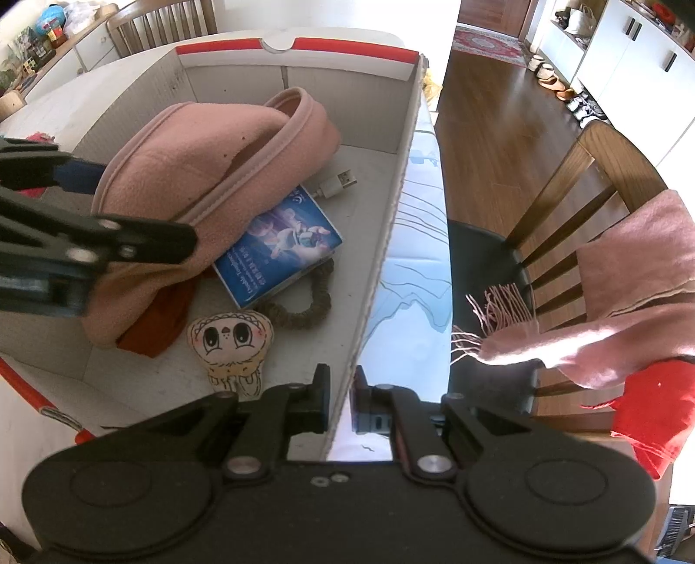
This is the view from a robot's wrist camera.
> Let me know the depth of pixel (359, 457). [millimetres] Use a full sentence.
From where the picture was taken, pixel (359, 457) is about 184mm away.
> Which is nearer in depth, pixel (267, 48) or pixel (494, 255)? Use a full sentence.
Between pixel (267, 48) and pixel (494, 255), the lens is nearest to pixel (267, 48).
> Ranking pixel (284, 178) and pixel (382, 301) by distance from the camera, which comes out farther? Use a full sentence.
Of pixel (284, 178) and pixel (382, 301), the one farther from the camera is pixel (382, 301).
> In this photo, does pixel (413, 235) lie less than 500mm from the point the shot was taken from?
yes
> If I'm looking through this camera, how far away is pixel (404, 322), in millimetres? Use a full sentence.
From where the picture was taken, pixel (404, 322) is about 219mm away.
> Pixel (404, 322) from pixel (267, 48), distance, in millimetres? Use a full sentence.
A straight line from pixel (404, 322) to pixel (267, 48) would be 233mm long.
